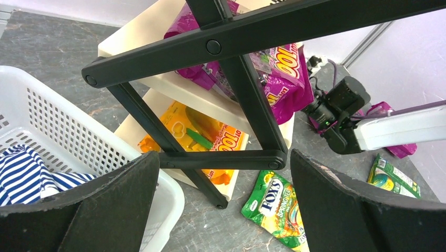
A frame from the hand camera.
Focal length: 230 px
The side-to-side move that centers the gripper on the striped cloth @ 27,173 is 26.7 cm left.
